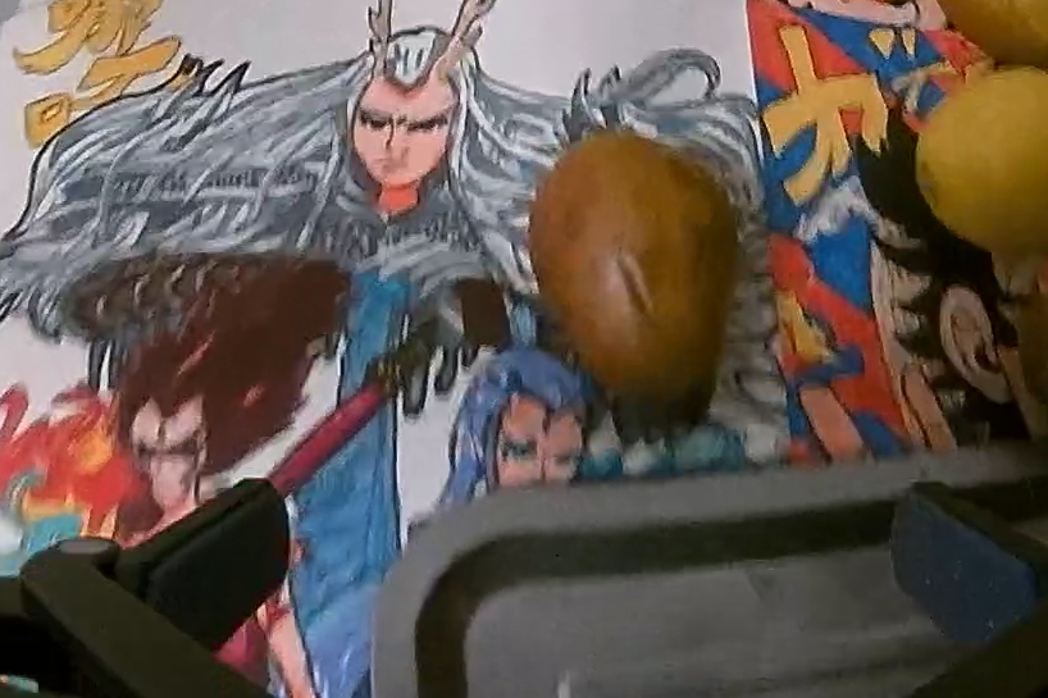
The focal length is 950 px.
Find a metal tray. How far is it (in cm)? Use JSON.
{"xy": [839, 500], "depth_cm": 23.6}
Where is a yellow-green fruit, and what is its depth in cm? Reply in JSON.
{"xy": [1012, 160], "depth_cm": 25.4}
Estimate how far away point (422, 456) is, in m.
0.236
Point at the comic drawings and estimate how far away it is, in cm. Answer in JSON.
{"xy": [276, 141], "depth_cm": 27.5}
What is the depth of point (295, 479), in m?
0.229
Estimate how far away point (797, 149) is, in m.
0.294
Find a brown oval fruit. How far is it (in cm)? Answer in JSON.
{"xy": [634, 256], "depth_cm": 22.5}
